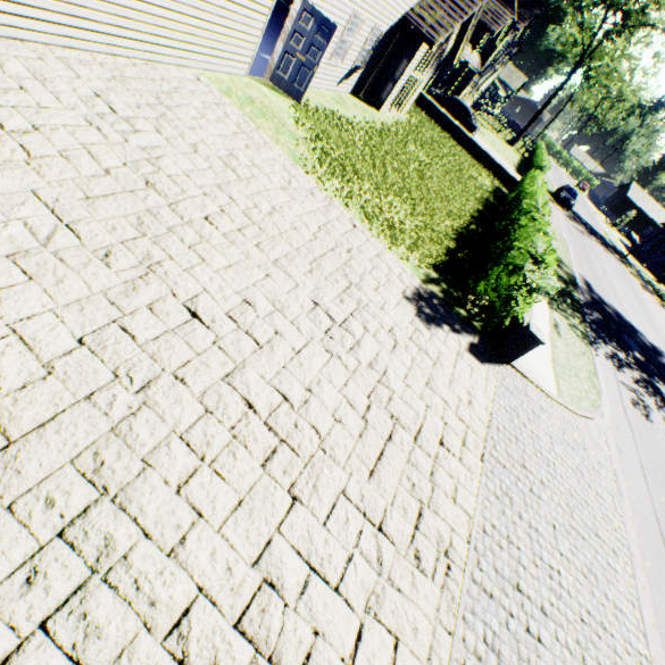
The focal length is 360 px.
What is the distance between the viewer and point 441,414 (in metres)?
5.98

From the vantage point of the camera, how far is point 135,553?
280 centimetres

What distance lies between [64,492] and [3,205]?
10.6ft

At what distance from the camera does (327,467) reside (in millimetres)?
4201

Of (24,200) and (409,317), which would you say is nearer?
(24,200)

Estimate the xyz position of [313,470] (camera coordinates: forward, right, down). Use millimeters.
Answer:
(4076, -218, 1544)

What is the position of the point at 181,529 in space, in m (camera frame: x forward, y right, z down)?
(3.05, -1.28, 1.67)

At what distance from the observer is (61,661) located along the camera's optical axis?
228 cm

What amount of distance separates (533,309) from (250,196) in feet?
23.6

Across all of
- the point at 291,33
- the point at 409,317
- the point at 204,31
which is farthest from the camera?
the point at 291,33

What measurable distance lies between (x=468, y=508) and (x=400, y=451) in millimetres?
1247

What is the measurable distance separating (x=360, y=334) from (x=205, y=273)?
2617 millimetres

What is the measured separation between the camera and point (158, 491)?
10.2 ft

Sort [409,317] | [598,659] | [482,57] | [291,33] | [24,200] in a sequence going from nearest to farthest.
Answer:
[24,200], [598,659], [409,317], [291,33], [482,57]

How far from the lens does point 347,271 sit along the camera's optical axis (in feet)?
23.0

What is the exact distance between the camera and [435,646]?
3.68 m

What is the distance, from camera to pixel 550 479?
6506mm

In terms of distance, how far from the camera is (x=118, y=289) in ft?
13.3

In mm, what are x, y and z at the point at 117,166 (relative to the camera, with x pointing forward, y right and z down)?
(5223, -3126, -2411)

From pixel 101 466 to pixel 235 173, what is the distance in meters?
5.69

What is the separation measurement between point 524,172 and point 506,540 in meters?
37.2

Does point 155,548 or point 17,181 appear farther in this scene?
point 17,181

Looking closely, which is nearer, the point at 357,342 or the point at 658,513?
the point at 357,342
